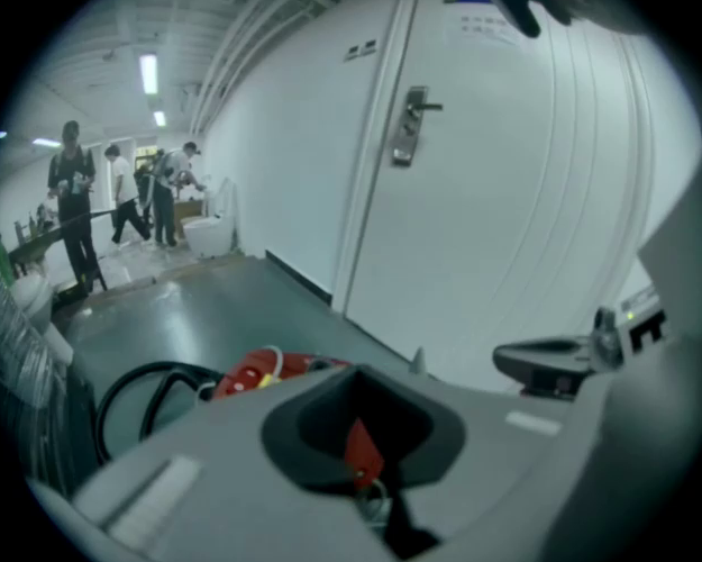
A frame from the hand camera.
Of the spot at column 219, row 229 and the spot at column 238, row 160, which is a longer way from the camera? Answer in a sentence. It would be the spot at column 219, row 229.
Looking at this photo, what's the depth of the spot at column 326, row 336 in inches? Answer in a sentence. It's 32.7 inches away.
What depth does the camera see the spot at column 290, row 291 at in inches? Answer in a sentence. It's about 43.4 inches away.
What's the camera's distance to the spot at column 464, row 304 in inches? Answer in a sentence. It's roughly 21.7 inches from the lens.
For this image, determine the depth of the spot at column 301, row 224. Give it in inches. Tell me briefly. Looks like 41.0 inches.
What's the as-the-crow-flies distance from the spot at column 290, row 291 to the spot at column 464, row 304 in inches? Answer in a sentence. My estimate is 39.0 inches.
Given 10 inches, is the spot at column 490, row 319 nearer the camera than that? Write 1 for yes and 0 for no. 0
